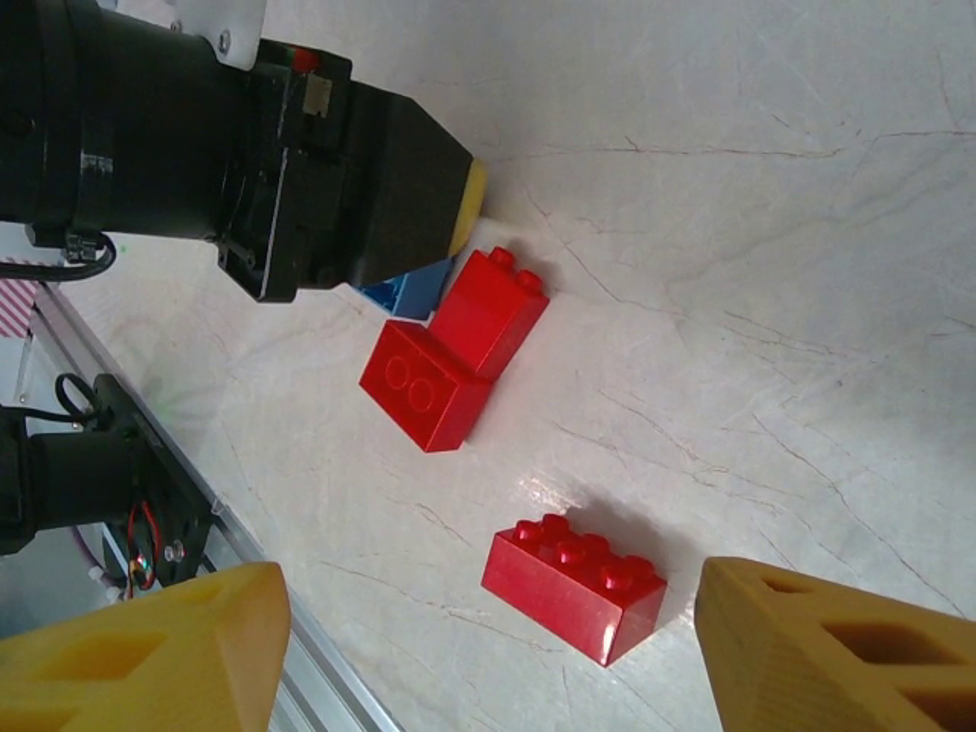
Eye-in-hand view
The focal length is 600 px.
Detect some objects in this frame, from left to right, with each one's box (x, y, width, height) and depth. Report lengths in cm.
1. red toy brick: [360, 320, 133, 133]; 23.0 cm
2. red toy brick: [430, 247, 119, 134]; 21.9 cm
3. red toy brick: [482, 514, 184, 152]; 16.9 cm

